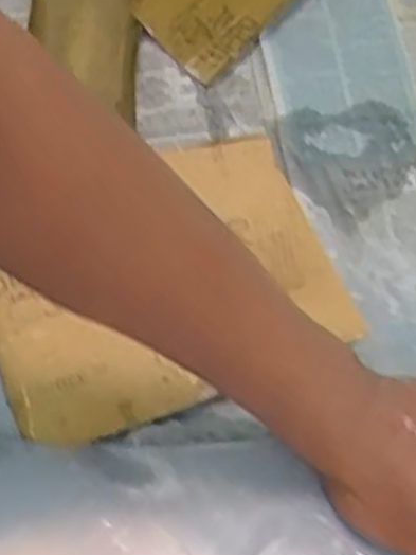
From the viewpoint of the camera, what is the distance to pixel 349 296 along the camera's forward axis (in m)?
0.562

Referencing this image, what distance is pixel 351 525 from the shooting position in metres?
0.438

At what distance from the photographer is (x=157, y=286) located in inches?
13.82

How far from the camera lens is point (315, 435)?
41.5 centimetres

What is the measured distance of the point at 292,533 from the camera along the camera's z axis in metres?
0.439

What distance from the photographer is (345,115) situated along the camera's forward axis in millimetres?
604

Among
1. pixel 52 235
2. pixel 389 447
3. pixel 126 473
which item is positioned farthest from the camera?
pixel 126 473

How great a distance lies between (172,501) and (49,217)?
0.194 meters

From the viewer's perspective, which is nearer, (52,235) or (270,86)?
(52,235)

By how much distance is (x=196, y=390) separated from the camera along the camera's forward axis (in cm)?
51.4

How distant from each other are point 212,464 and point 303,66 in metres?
0.308

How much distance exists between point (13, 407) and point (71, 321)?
65 millimetres

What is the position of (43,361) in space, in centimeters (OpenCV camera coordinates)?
(-9.9, 5.1, 50.8)

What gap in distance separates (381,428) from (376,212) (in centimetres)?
20.7

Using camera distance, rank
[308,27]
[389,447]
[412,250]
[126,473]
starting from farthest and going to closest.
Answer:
[308,27], [412,250], [126,473], [389,447]

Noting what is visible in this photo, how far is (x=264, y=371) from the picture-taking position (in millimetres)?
397

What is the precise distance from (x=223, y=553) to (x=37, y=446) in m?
0.120

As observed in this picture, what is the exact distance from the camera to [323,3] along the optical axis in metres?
0.642

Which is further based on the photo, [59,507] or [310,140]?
[310,140]

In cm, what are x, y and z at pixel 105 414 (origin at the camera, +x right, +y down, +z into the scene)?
(-6.0, 7.9, 49.0)

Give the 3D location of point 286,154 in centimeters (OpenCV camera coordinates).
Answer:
(5.5, -8.6, 58.5)

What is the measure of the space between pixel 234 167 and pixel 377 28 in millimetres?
173

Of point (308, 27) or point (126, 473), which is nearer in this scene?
point (126, 473)
